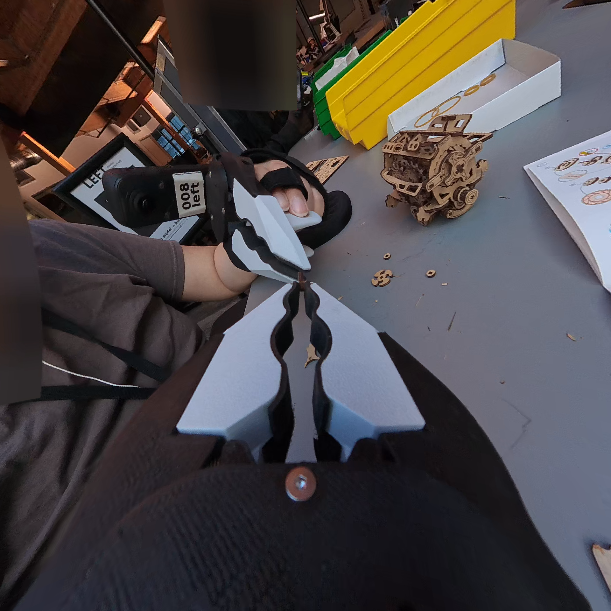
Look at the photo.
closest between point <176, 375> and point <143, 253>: point <176, 375>
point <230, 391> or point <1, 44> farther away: point <1, 44>
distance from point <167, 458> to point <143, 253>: 0.427m
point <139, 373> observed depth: 0.324m
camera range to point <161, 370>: 0.324m
